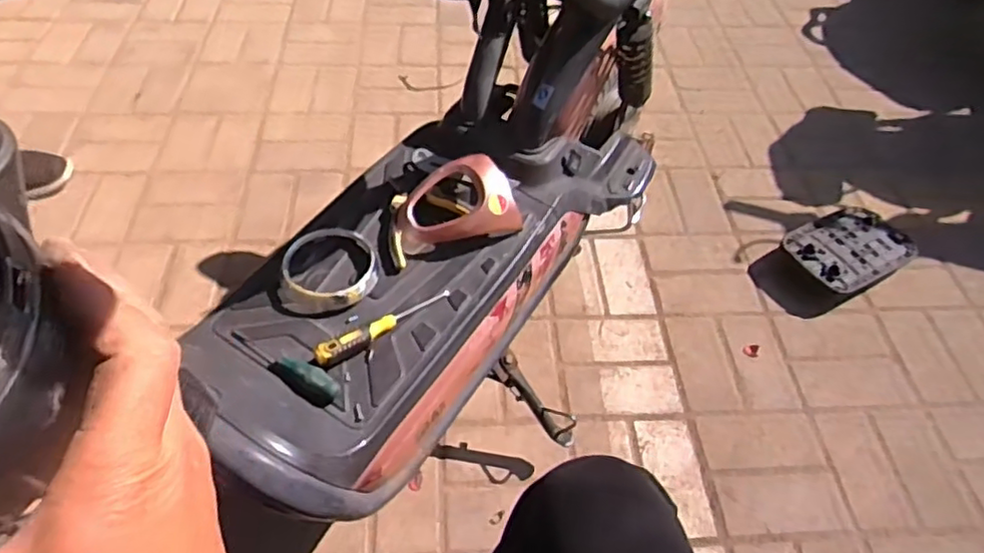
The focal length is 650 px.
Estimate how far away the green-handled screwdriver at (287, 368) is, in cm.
68.7
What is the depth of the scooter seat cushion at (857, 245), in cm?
124.1
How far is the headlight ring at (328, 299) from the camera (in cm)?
76.2
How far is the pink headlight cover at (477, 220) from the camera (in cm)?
79.6
